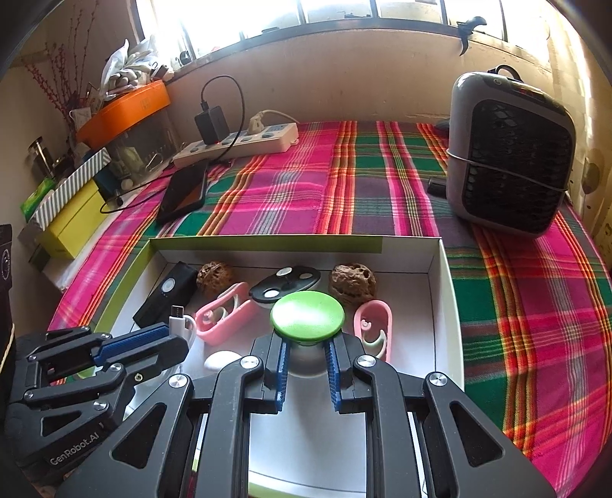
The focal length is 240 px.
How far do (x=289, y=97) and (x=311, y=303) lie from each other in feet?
1.54

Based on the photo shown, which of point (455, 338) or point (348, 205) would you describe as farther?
point (348, 205)

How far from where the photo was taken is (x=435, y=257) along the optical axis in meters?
0.13

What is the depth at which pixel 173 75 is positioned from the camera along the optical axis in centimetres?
39.5

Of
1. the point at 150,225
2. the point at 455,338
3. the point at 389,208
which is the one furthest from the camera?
the point at 150,225

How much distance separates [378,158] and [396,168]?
0.112 feet

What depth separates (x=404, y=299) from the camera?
0.469 ft

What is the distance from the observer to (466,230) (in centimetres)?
17.2

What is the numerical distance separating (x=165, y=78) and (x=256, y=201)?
1.636 ft

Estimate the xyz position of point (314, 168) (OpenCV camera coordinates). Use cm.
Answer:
(1.3, -11.1, 28.1)

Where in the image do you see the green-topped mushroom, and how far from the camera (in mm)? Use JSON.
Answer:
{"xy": [307, 315], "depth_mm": 103}

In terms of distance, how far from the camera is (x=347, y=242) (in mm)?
147

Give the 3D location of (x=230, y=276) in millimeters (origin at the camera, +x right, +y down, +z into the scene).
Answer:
(-54, 14, 166)

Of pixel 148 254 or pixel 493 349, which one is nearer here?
pixel 493 349

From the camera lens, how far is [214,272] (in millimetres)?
161

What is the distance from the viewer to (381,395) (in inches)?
2.44

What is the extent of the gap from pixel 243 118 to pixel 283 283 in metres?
0.49

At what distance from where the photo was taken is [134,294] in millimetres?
172
